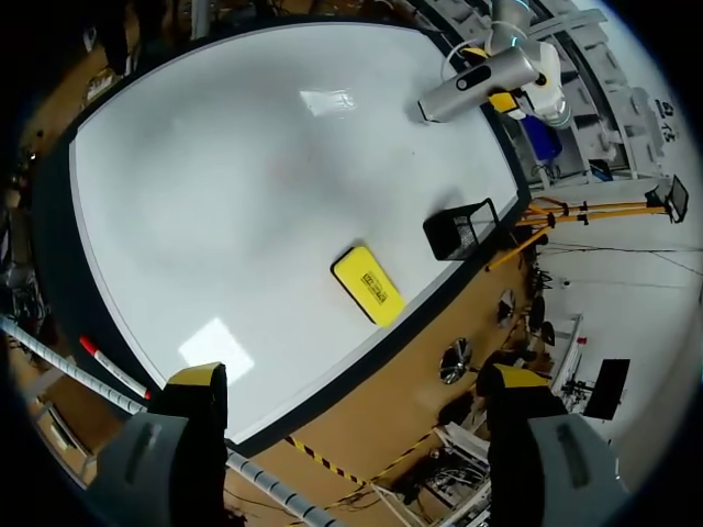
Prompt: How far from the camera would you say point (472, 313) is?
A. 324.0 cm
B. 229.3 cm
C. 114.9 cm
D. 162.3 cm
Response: D

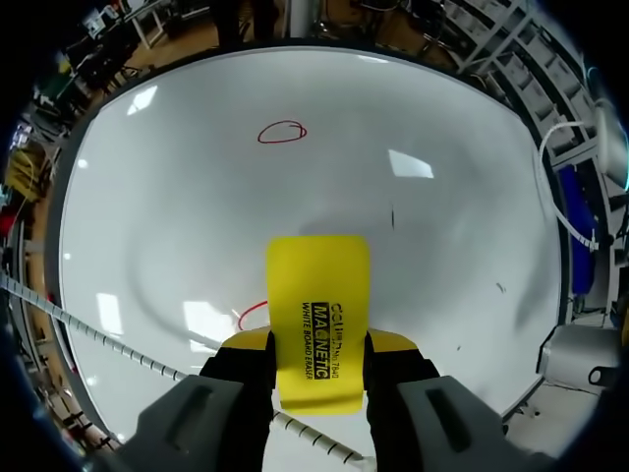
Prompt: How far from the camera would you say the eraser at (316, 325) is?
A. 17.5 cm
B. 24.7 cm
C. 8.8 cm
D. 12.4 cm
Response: C

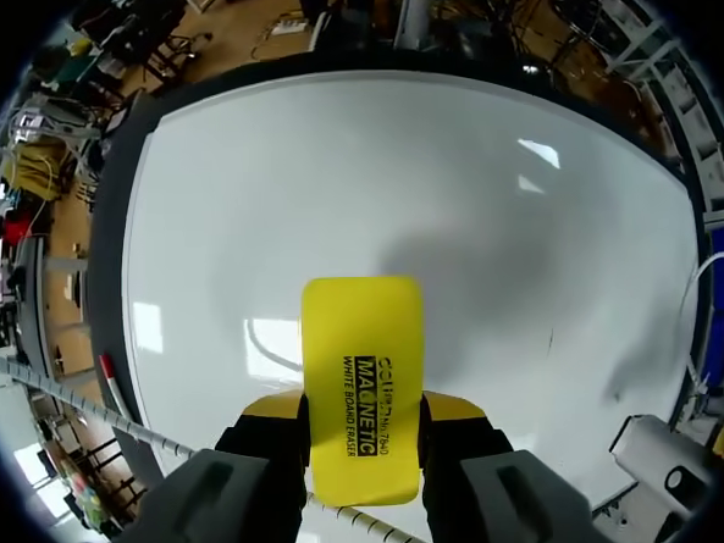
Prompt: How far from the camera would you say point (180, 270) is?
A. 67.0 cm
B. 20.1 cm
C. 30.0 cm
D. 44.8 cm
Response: B

